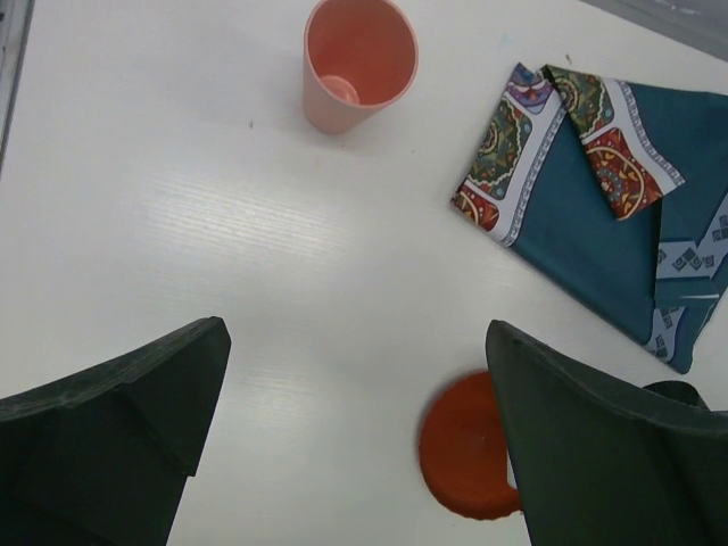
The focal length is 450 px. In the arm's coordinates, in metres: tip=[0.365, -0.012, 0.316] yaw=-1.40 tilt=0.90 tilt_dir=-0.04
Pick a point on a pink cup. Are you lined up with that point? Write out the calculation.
Pink cup: at (360, 44)
Spot straight below the gripper: (288, 286)
Offset right in the picture ≈ 0.054 m
Offset up in the picture ≈ 0.213 m
Picture right, in the arm's axes = (cos(yaw), sin(yaw)) = (cos(-1.40), sin(-1.40)) = (0.170, -0.985)
Picture up, in the arm's axes = (-sin(yaw), cos(yaw)) = (0.985, 0.170)
Move = offset right * picture right + offset up * picture up = 0.054 * (0.170, -0.985) + 0.213 * (0.985, 0.170) = (0.219, -0.017) m
Target = tip + move = (0.365, -0.012) + (0.219, -0.017) = (0.584, -0.029) m
Distance to move = sqrt(0.219^2 + (-0.017)^2) = 0.220 m
Lined up (within 0.02 m)? 0.220 >= 0.02, so no
